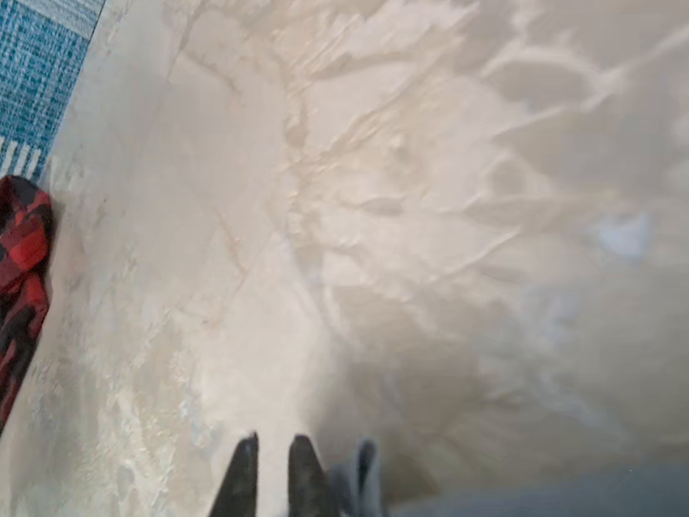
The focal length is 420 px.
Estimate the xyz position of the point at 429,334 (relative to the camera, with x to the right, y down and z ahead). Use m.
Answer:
(0.017, 0.015, 0.095)

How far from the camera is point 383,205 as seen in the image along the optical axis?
0.109 meters

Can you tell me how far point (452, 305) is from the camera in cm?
9.3

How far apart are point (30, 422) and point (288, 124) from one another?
10.38 inches

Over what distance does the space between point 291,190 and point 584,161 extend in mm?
77

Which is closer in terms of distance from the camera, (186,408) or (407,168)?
(407,168)

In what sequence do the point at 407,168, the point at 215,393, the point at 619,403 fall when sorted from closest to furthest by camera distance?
the point at 619,403
the point at 407,168
the point at 215,393

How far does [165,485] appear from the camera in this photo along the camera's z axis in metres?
0.145

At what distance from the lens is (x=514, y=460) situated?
81 millimetres

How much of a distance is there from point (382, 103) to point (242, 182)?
61mm

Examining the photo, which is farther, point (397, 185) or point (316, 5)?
point (316, 5)

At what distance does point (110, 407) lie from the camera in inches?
7.24

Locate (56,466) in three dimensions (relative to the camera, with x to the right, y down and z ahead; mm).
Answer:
(-156, 105, 212)

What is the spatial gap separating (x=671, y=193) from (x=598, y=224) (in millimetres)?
10

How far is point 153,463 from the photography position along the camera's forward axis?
0.501 feet

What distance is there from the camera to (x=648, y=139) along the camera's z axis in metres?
0.078

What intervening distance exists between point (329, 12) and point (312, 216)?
2.66 inches

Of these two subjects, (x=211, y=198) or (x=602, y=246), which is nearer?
(x=602, y=246)

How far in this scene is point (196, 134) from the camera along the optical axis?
18.4cm

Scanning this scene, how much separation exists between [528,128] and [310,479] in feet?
0.251

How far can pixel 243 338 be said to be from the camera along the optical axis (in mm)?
133

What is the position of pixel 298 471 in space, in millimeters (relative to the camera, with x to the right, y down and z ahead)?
(-10, 38, 84)

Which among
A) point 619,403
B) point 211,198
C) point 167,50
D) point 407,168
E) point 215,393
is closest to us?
point 619,403
